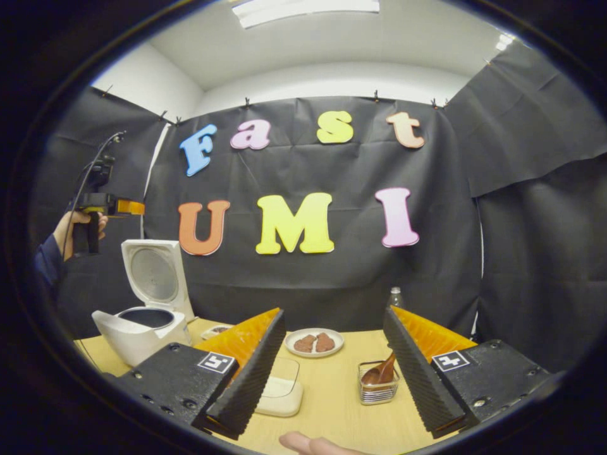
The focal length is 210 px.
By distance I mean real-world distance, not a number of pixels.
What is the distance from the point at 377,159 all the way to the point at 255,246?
2.443 ft

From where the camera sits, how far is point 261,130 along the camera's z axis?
100.2 centimetres

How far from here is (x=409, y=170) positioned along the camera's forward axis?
852mm

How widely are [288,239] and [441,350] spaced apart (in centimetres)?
84.0

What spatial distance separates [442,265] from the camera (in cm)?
73.4

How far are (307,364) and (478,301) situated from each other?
0.858 meters

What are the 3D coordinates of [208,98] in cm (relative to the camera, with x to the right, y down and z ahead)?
(-91.2, -129.5, 130.8)

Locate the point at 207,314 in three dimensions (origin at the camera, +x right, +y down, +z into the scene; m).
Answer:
(-0.491, 0.472, 0.835)

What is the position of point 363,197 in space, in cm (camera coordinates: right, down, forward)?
(26.6, -15.5, 87.7)

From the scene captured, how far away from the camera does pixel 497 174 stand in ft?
1.793

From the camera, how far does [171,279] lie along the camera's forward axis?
1.637ft

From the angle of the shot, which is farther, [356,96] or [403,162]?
[356,96]

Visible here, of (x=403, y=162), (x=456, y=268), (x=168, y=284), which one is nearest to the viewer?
(x=168, y=284)

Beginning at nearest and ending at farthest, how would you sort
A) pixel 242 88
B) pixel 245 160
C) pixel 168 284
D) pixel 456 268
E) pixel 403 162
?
pixel 168 284 < pixel 456 268 < pixel 403 162 < pixel 245 160 < pixel 242 88

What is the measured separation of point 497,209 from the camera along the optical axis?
1.886 feet

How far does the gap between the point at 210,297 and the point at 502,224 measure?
1382 mm

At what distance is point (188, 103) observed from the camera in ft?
4.187

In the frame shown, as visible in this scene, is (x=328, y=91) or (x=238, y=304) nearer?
(x=238, y=304)

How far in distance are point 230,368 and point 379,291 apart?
0.832m

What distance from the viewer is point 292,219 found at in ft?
2.978

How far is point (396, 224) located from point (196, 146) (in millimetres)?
1182

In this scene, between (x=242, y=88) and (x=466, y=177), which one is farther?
(x=242, y=88)

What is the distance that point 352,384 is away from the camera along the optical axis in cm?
33.8
